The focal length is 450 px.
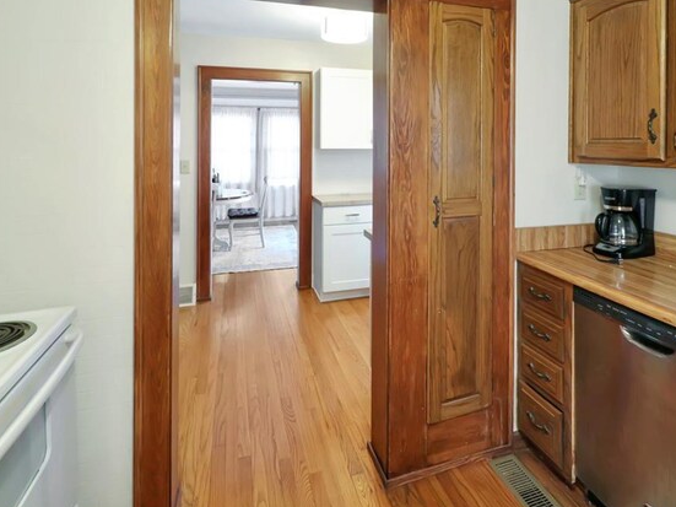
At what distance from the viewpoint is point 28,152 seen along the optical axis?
4.57 feet

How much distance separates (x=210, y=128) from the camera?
428cm

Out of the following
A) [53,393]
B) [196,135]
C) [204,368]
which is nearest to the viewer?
[53,393]

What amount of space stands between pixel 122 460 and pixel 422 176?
148cm

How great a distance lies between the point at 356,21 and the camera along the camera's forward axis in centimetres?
290

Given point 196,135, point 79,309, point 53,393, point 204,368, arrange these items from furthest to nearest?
point 196,135, point 204,368, point 79,309, point 53,393

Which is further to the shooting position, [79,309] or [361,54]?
[361,54]

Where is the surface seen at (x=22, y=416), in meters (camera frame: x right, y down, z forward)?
(-0.65, 0.33, 0.95)

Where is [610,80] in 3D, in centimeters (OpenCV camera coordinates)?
(112, -71, 180)

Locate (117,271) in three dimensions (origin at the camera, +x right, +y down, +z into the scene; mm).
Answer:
(-715, 60, 1495)

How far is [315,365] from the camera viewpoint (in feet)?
9.76

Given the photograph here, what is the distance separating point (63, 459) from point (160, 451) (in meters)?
0.34

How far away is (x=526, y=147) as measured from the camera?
1.98 meters

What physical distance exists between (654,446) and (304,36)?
4037 millimetres

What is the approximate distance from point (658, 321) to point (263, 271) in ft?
14.9

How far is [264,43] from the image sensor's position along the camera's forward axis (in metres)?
4.25

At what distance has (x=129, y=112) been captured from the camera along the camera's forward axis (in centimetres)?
145

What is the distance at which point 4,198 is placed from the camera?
4.55ft

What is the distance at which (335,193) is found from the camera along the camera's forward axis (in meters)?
4.69

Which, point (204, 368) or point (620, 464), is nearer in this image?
point (620, 464)

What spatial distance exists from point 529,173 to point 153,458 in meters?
1.88

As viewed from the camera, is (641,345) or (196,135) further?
(196,135)

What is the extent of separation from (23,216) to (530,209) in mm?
1938
